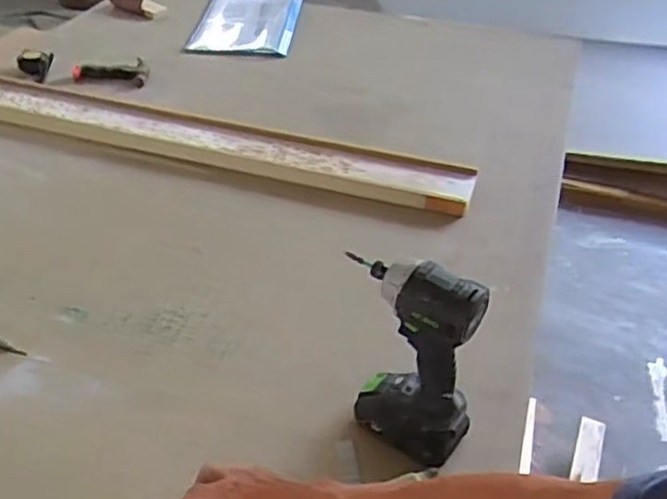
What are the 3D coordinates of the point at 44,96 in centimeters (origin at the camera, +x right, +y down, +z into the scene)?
(-55.1, -29.2, 135.6)

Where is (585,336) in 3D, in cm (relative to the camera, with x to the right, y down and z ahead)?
(68.7, 23.8, 195.3)

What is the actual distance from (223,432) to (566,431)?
1178mm

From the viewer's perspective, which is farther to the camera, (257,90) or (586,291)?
(586,291)

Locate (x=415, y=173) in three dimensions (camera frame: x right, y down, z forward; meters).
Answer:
(0.136, -0.127, 1.183)

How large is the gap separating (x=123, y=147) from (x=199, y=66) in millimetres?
419

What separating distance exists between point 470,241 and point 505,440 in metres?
0.36

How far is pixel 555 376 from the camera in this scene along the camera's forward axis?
1846 mm

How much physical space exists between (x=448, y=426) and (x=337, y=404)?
14.8cm

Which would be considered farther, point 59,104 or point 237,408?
point 59,104

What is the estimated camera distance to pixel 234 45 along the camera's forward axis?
159.2 cm

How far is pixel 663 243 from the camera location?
2150 millimetres

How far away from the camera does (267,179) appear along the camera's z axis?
119.2cm

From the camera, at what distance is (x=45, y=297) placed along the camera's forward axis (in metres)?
0.96

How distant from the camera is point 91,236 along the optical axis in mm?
1073

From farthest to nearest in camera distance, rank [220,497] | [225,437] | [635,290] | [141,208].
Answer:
[635,290], [141,208], [225,437], [220,497]

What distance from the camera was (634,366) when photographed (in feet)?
6.11

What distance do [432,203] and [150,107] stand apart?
0.58 metres

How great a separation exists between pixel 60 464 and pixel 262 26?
1180 millimetres

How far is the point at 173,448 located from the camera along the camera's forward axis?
0.80 m

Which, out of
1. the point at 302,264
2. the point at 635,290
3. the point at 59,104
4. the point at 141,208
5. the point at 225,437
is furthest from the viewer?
the point at 635,290

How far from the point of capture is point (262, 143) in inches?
49.68

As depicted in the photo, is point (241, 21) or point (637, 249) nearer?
point (241, 21)
